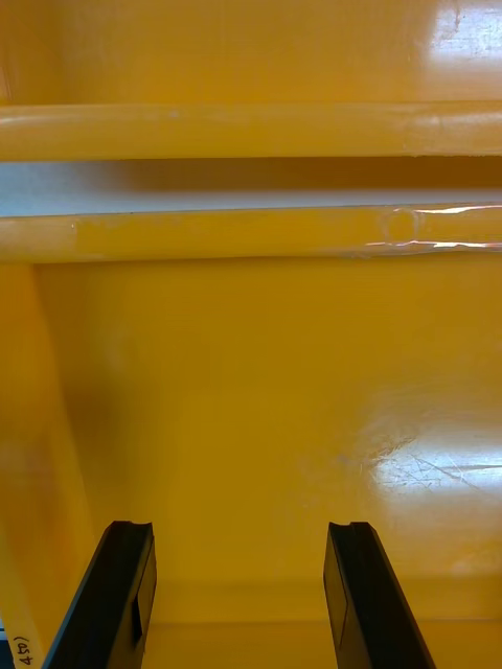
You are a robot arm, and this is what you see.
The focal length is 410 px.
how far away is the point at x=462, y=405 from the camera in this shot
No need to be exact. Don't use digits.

Twenty-three centimetres.

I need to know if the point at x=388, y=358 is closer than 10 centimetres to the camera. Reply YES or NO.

NO.

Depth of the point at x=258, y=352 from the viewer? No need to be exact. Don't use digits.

Twenty-two centimetres.

